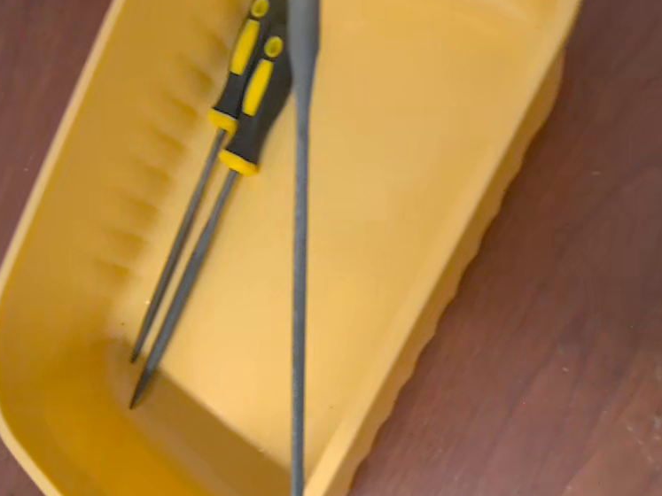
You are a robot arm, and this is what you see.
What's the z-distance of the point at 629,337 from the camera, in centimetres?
19.7 centimetres

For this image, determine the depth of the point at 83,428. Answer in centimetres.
24.4 centimetres

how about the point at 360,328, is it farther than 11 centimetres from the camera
yes

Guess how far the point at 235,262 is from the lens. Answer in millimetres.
265 millimetres

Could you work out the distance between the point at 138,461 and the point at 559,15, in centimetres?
21.3 centimetres

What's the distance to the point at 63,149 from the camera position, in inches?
9.4 inches

